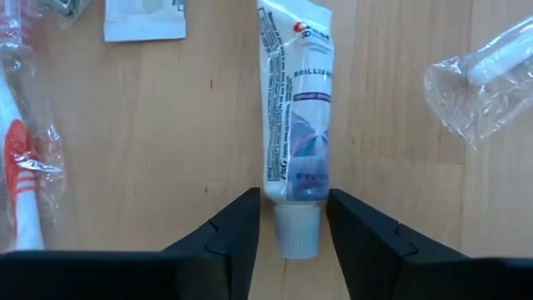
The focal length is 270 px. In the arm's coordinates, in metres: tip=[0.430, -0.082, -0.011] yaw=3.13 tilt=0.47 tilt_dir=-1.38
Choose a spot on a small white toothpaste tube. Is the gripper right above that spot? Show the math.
Small white toothpaste tube: at (296, 125)
Where the gripper would land: (293, 199)
Offset right in the picture ≈ 0.001 m
Offset up in the picture ≈ 0.024 m
Picture right, in the arm's axes = (cos(yaw), sin(yaw)) = (cos(3.13), sin(3.13)) = (-1.000, 0.012)
Picture up, in the arm's axes = (-sin(yaw), cos(yaw)) = (-0.012, -1.000)
Move = offset right × picture right + offset up × picture up = 0.001 × (-1.000, 0.012) + 0.024 × (-0.012, -1.000) = (-0.001, -0.024) m
Target = tip + move = (0.430, -0.082) + (-0.001, -0.024) = (0.429, -0.106) m
Length of the move = √((-0.001)² + (-0.024)²) = 0.024 m
Lined up (within 0.02 m)? 0.024 ≥ 0.02, so no
